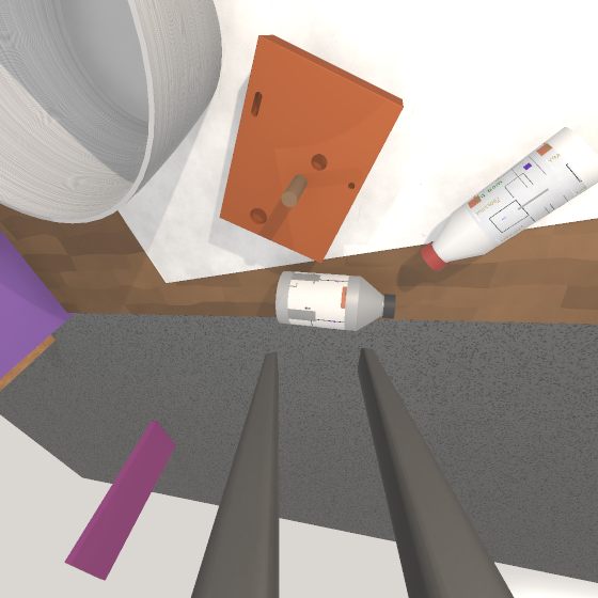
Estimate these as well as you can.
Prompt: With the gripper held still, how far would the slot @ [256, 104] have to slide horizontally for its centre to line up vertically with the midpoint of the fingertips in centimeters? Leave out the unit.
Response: 10.5

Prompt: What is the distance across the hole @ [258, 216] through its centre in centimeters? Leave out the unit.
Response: 1.9

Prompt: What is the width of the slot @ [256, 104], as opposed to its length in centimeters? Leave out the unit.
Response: 0.6

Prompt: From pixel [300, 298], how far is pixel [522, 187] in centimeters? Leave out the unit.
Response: 23.4

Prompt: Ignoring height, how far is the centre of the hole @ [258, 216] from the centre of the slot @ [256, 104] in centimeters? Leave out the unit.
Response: 10.4

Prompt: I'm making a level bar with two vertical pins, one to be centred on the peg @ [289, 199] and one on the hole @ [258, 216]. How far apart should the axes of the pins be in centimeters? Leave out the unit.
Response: 6.1

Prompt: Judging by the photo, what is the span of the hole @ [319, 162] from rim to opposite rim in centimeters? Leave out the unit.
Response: 1.5

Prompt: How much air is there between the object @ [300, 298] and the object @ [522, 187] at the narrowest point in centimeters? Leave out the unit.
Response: 5.6

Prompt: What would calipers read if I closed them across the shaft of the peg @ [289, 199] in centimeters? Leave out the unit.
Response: 1.4

